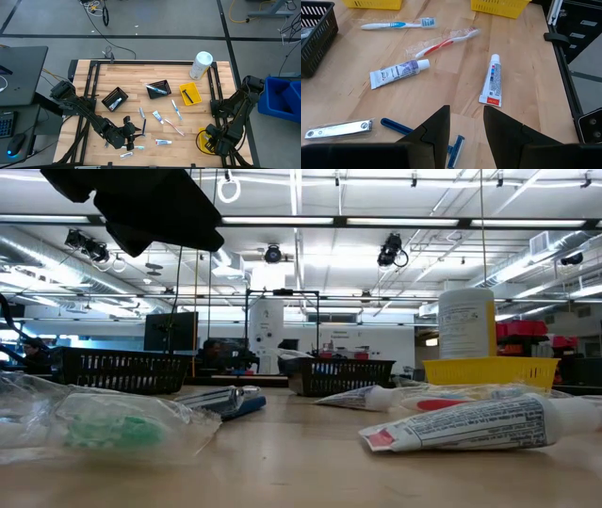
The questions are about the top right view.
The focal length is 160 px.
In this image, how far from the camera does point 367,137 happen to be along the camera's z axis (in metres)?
0.205

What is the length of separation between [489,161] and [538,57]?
0.810 ft

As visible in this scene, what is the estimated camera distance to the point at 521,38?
36.7 centimetres

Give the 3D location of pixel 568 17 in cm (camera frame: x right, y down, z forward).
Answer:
(36.8, -21.0, 48.4)

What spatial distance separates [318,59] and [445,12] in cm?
29.3

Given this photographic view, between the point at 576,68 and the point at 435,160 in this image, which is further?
the point at 576,68

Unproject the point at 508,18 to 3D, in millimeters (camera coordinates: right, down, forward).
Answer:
(152, -176, 416)

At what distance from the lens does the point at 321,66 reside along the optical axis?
0.881 ft

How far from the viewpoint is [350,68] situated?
0.887 feet

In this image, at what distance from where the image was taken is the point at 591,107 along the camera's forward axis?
1251 mm

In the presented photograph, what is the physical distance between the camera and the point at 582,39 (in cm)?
52.5

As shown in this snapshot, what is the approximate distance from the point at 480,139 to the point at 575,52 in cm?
57.6

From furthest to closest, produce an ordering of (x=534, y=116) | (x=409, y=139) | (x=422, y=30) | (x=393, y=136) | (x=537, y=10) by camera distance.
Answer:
(x=537, y=10) > (x=422, y=30) > (x=534, y=116) > (x=393, y=136) > (x=409, y=139)

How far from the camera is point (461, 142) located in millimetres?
206

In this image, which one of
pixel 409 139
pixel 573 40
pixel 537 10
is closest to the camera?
pixel 409 139

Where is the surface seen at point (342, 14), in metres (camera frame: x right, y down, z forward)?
(-0.252, -0.161, 0.362)

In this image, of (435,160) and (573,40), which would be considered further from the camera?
(573,40)

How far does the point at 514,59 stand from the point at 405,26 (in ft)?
0.801

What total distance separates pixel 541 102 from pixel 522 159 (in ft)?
0.791

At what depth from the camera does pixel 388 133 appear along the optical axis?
21.0 centimetres

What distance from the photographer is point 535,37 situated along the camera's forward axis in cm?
37.5

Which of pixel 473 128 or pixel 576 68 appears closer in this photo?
pixel 473 128

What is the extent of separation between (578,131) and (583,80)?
1.604m
